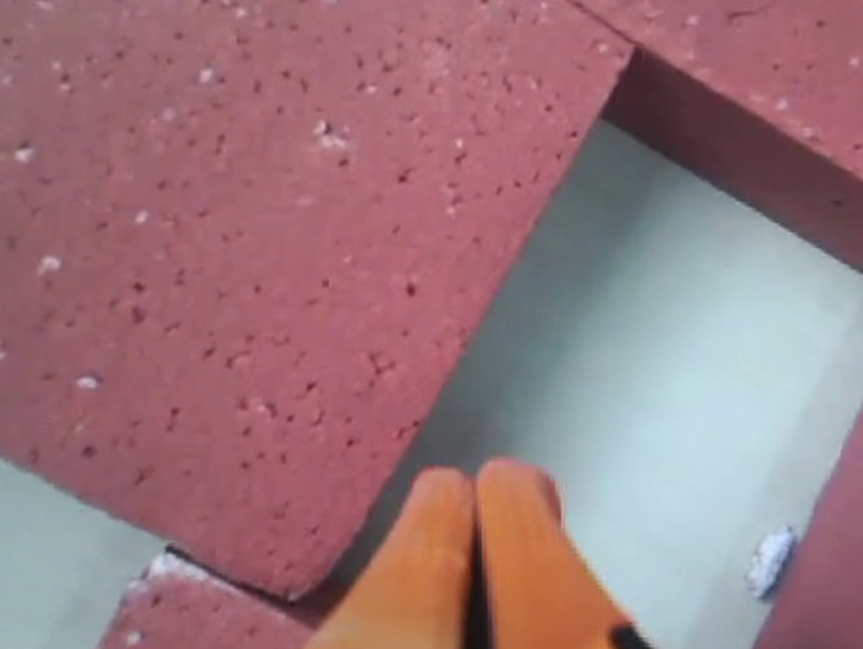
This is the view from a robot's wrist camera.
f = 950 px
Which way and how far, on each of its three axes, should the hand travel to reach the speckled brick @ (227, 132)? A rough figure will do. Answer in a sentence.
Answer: Relative to the jaws and in their own frame, the speckled brick @ (227, 132) is 44 mm left, 39 mm up and 65 mm forward.
